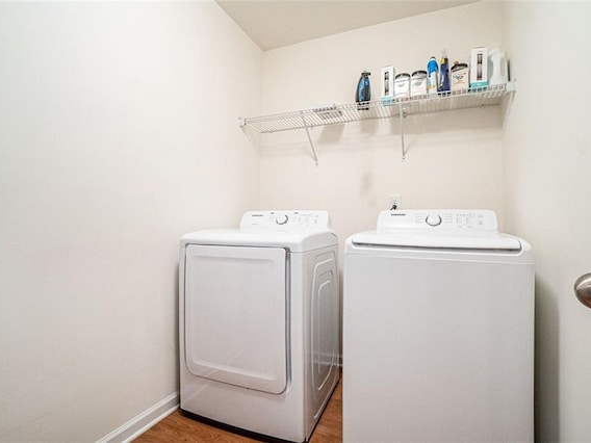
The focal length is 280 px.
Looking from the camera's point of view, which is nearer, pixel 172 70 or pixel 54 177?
pixel 54 177

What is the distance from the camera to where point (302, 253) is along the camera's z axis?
4.09 feet

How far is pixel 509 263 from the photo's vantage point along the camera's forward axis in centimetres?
90

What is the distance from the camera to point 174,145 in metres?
1.55

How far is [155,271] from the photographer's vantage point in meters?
1.44

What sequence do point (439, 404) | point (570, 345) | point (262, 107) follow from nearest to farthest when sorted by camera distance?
point (570, 345) < point (439, 404) < point (262, 107)

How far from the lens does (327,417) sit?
1452 millimetres

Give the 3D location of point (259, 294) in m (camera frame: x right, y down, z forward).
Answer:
(-0.16, 0.33, 1.29)

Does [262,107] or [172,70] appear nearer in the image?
[172,70]

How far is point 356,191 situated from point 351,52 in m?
1.02

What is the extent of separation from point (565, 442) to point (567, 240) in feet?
2.03

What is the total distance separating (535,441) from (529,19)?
5.57 feet

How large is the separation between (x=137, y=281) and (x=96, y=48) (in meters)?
1.00

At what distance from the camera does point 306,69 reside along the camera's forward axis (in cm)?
219

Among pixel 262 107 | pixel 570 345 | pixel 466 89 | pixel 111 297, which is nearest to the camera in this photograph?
pixel 570 345

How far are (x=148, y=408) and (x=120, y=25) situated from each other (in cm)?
177

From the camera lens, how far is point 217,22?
1.87 metres

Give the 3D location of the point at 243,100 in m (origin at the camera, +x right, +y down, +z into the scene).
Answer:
(-0.38, -0.91, 2.14)

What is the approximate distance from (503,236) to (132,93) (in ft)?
5.68

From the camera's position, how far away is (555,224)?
2.84ft

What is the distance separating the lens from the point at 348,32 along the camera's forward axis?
6.73 feet

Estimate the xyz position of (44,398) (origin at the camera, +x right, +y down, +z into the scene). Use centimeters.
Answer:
(-89, 63, 105)

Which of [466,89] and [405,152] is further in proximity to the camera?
[405,152]
